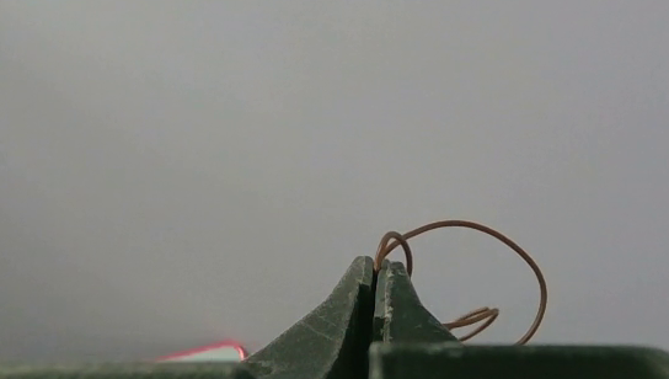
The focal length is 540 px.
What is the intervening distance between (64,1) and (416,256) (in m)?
0.481

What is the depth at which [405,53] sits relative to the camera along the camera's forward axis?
0.548 meters

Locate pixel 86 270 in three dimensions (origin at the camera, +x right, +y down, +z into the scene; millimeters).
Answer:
(-334, 111, 768)

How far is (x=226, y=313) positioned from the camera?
742 mm

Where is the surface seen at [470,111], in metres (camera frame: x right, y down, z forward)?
(0.144, -0.082, 0.553)

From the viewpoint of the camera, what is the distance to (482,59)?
1.737 ft

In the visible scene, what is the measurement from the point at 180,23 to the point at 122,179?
21.5cm

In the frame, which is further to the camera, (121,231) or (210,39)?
(121,231)

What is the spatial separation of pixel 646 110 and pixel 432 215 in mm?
252

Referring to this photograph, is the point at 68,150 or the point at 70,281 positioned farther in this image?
the point at 70,281

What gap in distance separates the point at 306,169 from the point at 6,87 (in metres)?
0.370

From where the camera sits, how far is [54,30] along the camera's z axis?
0.636 meters

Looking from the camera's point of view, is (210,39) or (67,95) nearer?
(210,39)

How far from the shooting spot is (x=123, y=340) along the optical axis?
2.642ft

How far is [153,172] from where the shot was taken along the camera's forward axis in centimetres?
68.1

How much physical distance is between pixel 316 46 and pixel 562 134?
0.274m

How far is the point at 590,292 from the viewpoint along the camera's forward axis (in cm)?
59.7

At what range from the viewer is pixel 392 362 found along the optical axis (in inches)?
1.35

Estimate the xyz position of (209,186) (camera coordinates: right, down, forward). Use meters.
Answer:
(-0.149, -0.003, 0.671)

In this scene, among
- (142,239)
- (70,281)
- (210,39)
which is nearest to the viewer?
(210,39)

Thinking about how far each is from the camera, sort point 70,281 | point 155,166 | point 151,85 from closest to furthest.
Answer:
point 151,85 → point 155,166 → point 70,281

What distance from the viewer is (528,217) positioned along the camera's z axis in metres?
0.582

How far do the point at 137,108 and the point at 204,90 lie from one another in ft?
0.296
